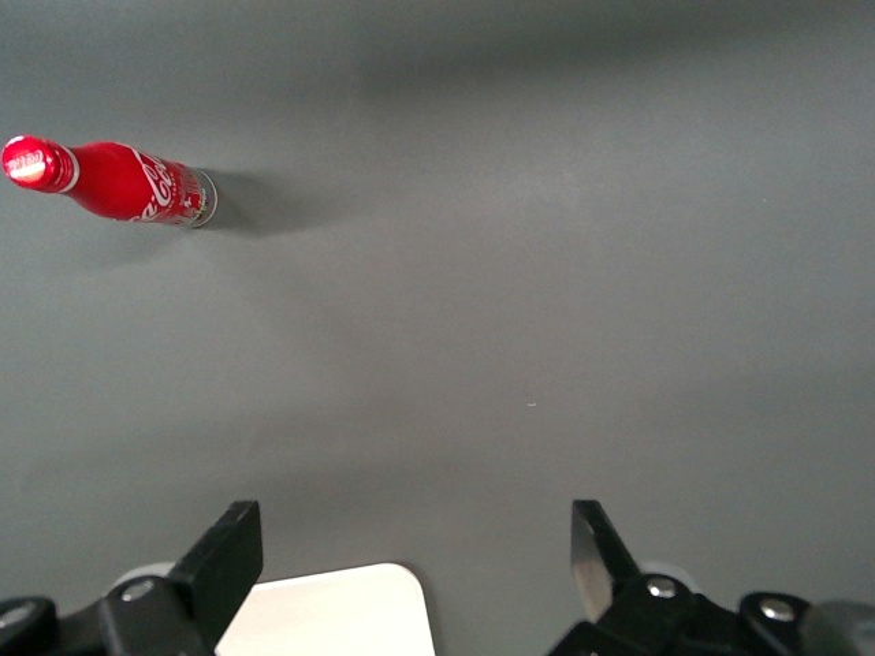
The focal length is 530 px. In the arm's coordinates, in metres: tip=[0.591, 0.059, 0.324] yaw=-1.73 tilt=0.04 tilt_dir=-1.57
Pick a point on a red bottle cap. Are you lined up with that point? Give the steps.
Red bottle cap: at (37, 164)
Going straight down, the gripper lands at: (421, 343)
Error right in the picture ~ -0.204 m
Error up in the picture ~ 0.131 m
Picture right, in the arm's axes = (cos(yaw), sin(yaw)) = (cos(-1.73), sin(-1.73)) = (-0.159, -0.987)
Picture up, in the arm's axes = (-sin(yaw), cos(yaw)) = (0.987, -0.159)
Move = error right * picture right + error up * picture up = -0.204 * (-0.159, -0.987) + 0.131 * (0.987, -0.159) = (0.162, 0.181) m
Goal = tip + move = (0.591, 0.059) + (0.162, 0.181) = (0.753, 0.240) m
Length of the move = sqrt(0.162**2 + 0.181**2) = 0.243 m
Lined up (within 0.02 m)? 0.243 >= 0.02, so no
